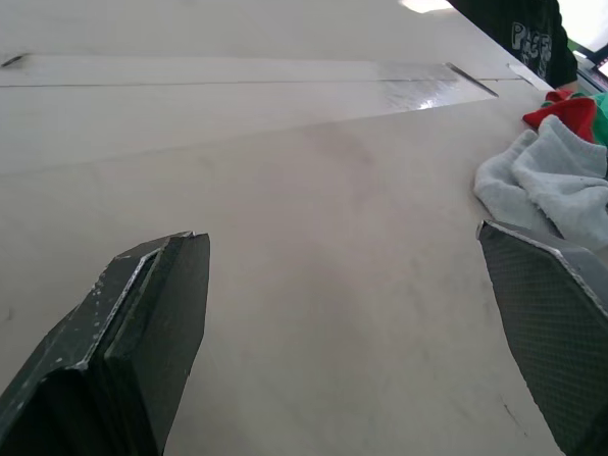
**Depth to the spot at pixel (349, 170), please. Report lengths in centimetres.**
Approximately 20.0 cm.

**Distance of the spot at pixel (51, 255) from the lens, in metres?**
Approximately 0.108 m.

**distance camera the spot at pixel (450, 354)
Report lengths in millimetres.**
Approximately 147 mm.

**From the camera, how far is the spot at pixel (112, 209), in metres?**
Approximately 0.126 m.

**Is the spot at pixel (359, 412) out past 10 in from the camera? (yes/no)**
No.

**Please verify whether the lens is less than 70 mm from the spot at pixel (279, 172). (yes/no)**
No.

